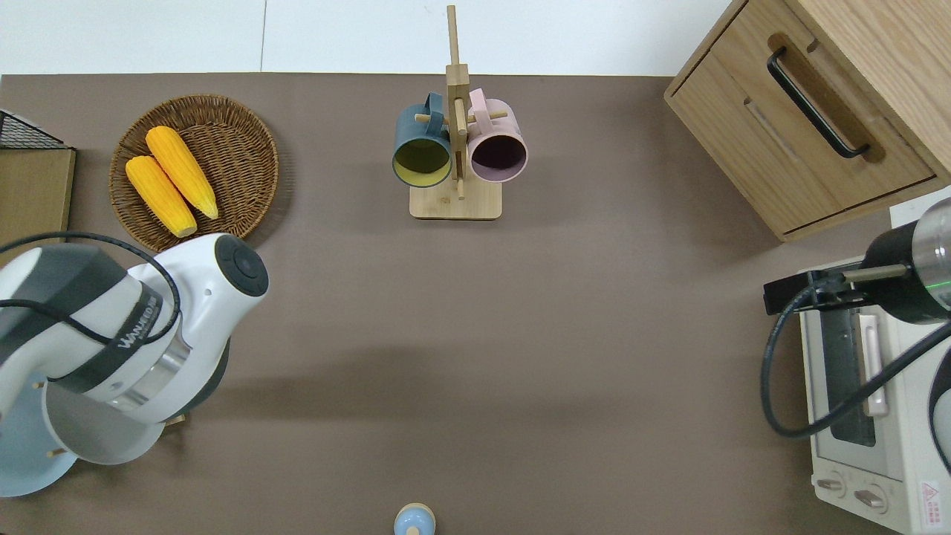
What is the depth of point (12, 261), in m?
0.376
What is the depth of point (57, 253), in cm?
38.2
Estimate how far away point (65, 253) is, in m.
0.385
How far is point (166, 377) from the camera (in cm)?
42.5
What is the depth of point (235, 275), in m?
0.472
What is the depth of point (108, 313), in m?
0.392
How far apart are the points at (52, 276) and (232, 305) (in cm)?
13.3
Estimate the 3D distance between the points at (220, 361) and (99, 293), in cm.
11.8
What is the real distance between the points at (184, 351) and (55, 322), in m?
0.093
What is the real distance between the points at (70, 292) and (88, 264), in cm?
2.5
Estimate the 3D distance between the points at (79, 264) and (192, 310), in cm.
9.3
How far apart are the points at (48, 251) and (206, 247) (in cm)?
11.4
